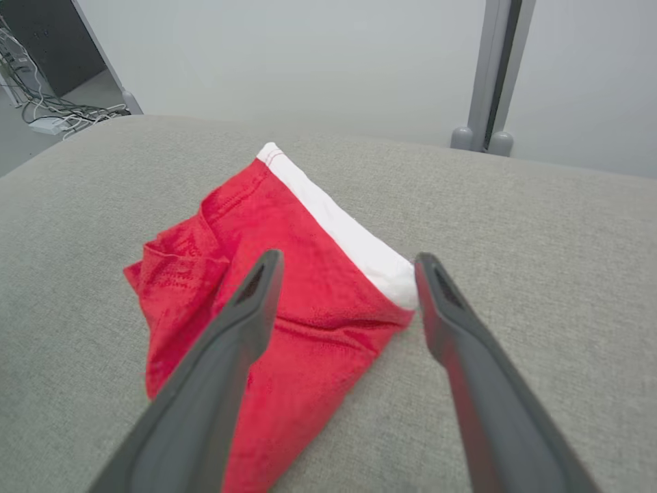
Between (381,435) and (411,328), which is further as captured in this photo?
(411,328)

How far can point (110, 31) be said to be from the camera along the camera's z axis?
877 millimetres

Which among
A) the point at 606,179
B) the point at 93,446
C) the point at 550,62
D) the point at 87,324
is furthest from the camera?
the point at 550,62

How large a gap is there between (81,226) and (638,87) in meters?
0.740

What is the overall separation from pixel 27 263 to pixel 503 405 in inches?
16.12

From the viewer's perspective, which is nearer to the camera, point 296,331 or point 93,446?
point 296,331

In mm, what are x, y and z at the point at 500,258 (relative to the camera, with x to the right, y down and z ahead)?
(129, 9, 244)

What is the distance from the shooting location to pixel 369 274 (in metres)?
0.170

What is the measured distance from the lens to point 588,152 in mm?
539

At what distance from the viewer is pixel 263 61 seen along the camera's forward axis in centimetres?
72.4

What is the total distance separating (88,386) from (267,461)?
15.0cm

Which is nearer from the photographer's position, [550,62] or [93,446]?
[93,446]

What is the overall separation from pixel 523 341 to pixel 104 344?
286 millimetres

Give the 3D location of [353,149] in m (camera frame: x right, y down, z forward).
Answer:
(0.029, -0.115, 0.396)

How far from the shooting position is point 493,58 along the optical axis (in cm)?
51.7

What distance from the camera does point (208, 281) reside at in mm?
196

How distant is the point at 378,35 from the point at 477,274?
515mm

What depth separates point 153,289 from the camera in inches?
7.67

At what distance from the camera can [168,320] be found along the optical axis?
7.24 inches

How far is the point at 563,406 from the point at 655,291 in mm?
118

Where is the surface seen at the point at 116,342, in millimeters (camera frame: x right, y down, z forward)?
(-151, 68, 247)

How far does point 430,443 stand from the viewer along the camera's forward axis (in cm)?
17.3

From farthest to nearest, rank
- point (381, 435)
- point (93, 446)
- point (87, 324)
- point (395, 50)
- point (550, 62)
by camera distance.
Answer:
point (395, 50)
point (550, 62)
point (87, 324)
point (93, 446)
point (381, 435)
